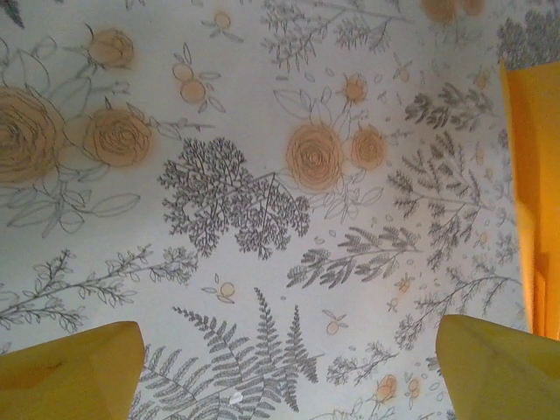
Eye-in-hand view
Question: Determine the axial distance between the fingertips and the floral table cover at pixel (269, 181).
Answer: About 10.8 centimetres along the axis.

